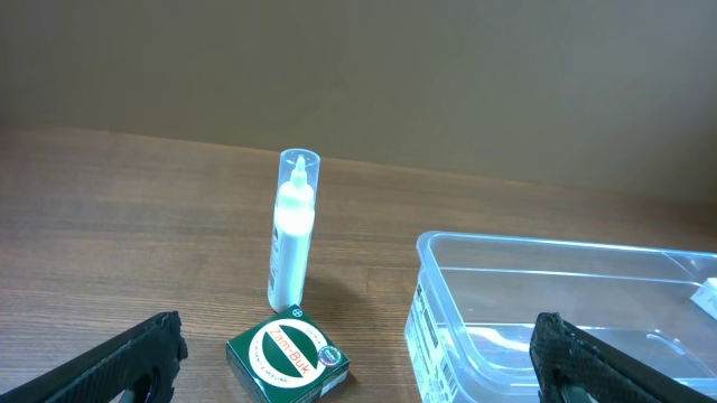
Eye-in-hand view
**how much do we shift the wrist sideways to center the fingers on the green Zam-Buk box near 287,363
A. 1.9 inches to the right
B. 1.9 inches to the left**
B.

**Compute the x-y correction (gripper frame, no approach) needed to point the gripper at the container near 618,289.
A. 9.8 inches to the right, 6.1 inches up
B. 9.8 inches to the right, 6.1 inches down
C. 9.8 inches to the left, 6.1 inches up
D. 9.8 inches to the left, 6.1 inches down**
B.

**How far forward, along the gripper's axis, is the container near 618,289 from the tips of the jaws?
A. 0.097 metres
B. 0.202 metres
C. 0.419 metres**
B.

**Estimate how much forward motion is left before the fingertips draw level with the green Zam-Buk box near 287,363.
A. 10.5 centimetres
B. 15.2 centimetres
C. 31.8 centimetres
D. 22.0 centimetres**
A.

